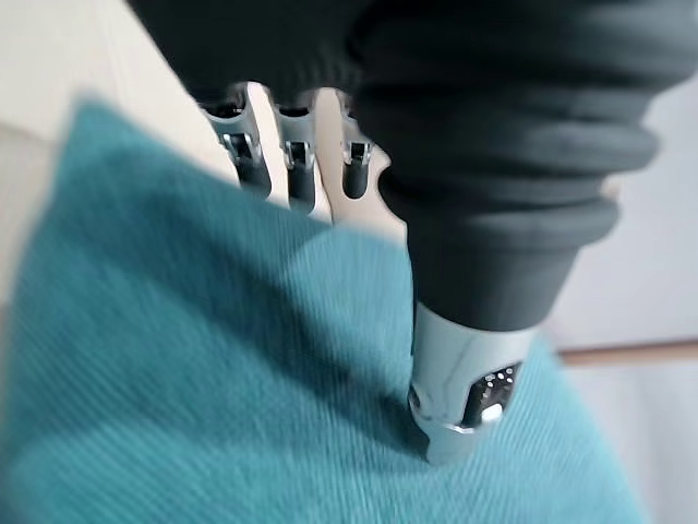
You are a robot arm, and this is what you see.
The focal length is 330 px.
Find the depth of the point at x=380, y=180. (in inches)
Maybe 2.7 inches.
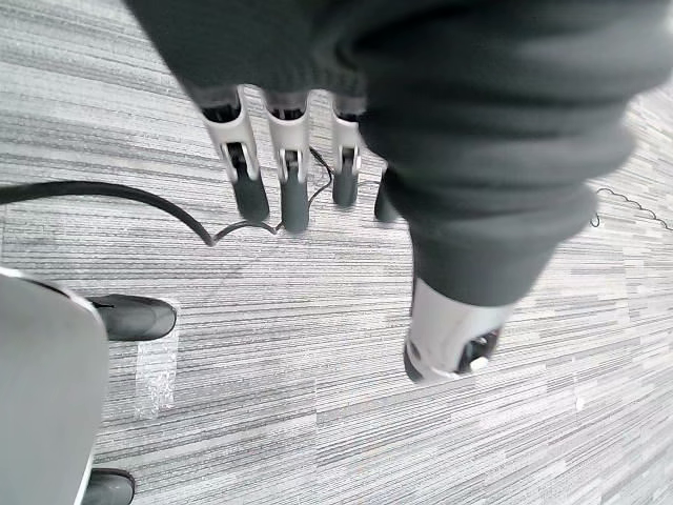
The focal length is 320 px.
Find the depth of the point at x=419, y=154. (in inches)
Maybe 2.4 inches.
